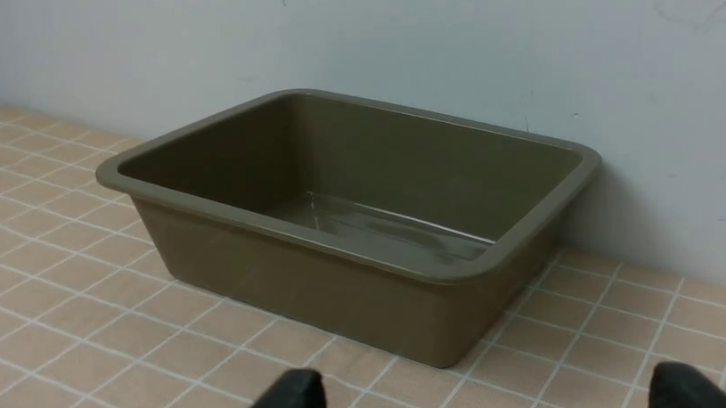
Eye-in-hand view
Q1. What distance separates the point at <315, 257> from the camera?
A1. The camera is 0.496 meters from the point at <315, 257>.

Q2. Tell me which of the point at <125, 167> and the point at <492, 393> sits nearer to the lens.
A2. Closer: the point at <492, 393>

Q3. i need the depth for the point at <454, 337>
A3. Roughly 0.484 meters from the viewpoint.

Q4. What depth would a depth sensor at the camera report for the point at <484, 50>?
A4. It's about 0.619 meters away.

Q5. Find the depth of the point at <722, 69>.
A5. Approximately 0.522 meters.

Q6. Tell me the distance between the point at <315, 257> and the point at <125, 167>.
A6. The distance is about 0.178 meters.

